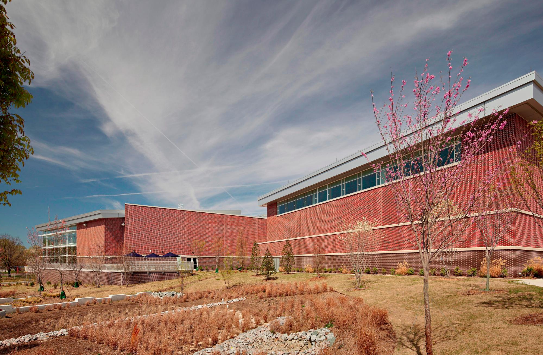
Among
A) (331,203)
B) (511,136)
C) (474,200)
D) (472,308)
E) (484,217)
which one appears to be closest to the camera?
(474,200)

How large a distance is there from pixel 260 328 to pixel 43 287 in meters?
28.7

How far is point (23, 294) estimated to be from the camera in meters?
30.4

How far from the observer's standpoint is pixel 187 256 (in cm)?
4706

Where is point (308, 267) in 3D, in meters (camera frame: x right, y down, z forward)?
(4.32, 10.49, 37.00)

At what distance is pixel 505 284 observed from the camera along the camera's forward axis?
14.5 metres

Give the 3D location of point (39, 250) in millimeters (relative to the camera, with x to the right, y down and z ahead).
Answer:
(-29383, 9181, 40156)

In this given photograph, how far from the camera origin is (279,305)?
57.9 ft

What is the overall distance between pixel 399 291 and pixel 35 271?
31.5m

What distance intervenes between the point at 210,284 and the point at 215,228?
69.0 feet

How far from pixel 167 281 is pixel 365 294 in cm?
2497

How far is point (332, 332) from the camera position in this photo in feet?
38.7

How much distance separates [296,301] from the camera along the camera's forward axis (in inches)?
707

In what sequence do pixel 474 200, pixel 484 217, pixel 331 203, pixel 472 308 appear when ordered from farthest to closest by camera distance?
1. pixel 331 203
2. pixel 484 217
3. pixel 472 308
4. pixel 474 200

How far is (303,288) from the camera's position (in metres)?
21.6

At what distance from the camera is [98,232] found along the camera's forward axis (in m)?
46.7

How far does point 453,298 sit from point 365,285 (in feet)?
28.7

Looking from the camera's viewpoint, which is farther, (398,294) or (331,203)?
(331,203)

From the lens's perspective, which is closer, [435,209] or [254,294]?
[435,209]

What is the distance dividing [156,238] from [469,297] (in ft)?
136

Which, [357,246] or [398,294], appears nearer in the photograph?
[398,294]

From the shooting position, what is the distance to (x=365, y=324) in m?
11.0

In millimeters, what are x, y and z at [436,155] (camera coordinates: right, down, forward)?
(4445, -592, 8531)
